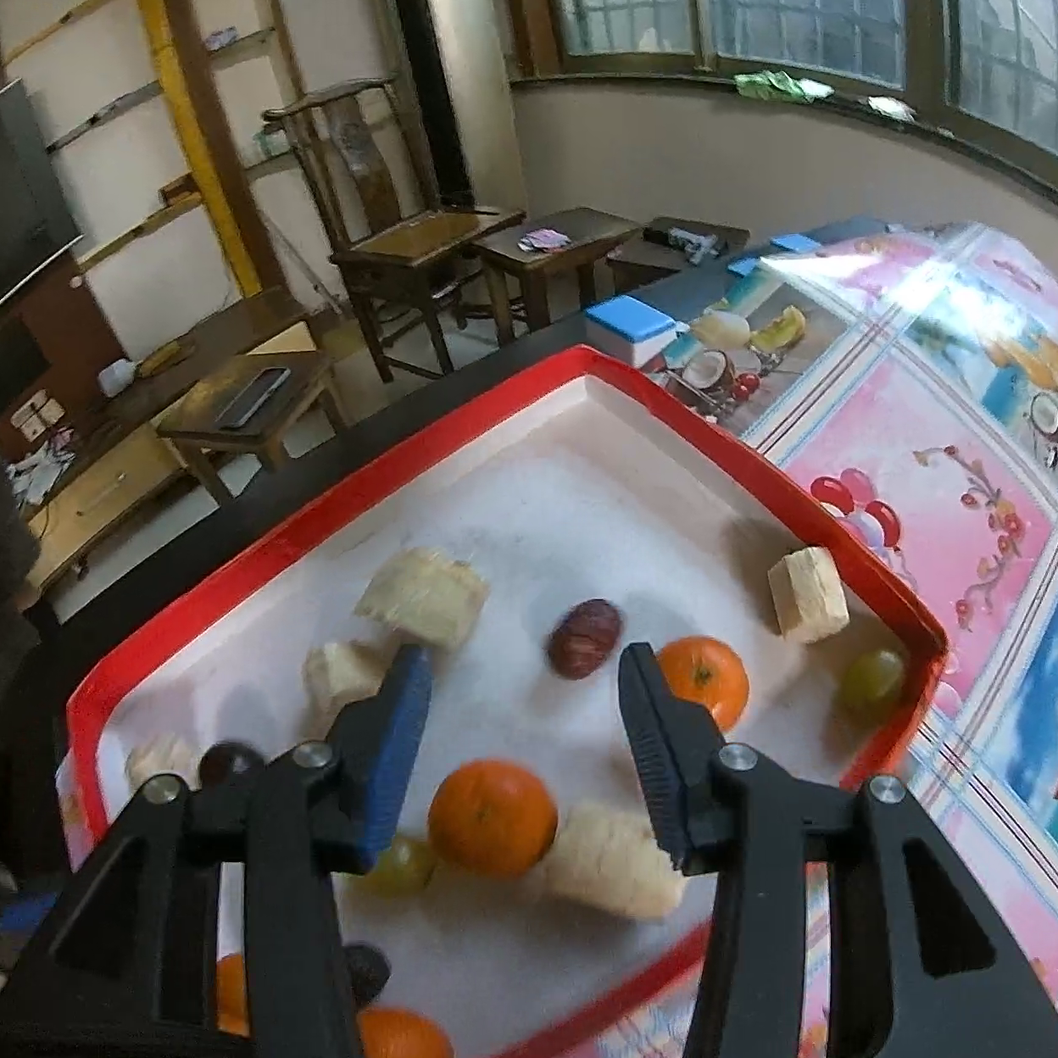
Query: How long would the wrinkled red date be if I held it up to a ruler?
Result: 2.9 cm
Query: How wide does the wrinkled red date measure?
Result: 2.0 cm
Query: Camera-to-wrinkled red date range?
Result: 16.7 cm
